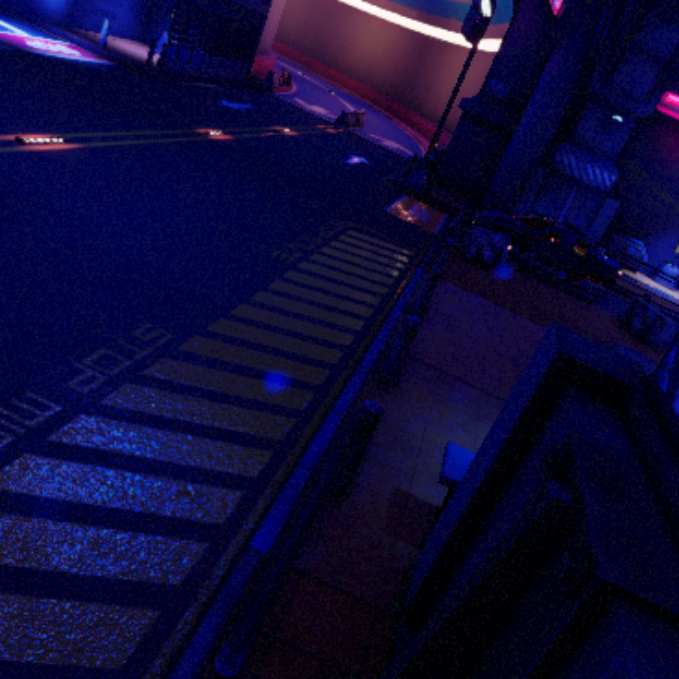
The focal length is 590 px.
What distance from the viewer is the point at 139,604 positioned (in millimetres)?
4579

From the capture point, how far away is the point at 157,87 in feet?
72.7

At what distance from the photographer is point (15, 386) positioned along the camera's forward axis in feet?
20.1

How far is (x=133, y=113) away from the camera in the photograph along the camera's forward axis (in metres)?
17.4

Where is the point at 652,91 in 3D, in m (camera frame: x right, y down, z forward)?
(12.97, -10.27, 22.70)

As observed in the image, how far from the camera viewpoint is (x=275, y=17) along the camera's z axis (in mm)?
37467

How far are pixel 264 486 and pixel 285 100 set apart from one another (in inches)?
1211

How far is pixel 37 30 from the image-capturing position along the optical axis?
22796 mm

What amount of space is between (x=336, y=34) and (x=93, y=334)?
211 feet

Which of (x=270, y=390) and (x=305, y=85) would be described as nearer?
(x=270, y=390)

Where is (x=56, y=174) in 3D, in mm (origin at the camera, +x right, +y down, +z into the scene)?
(-5020, -3008, 11223)

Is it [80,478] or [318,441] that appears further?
[318,441]

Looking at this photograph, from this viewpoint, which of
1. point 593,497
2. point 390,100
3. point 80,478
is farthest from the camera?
point 390,100

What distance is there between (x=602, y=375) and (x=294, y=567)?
2980mm

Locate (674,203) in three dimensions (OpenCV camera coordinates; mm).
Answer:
(16303, -6598, 26722)

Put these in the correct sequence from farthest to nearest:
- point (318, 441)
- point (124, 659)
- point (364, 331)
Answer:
point (364, 331)
point (318, 441)
point (124, 659)

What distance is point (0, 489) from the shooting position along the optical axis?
5049 mm

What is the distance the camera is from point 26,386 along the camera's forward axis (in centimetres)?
617

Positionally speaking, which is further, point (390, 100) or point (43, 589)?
point (390, 100)

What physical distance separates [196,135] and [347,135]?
14.8 metres

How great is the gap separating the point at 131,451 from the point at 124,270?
3.89 meters

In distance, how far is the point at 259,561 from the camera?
5.00 m

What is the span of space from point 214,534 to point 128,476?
96cm
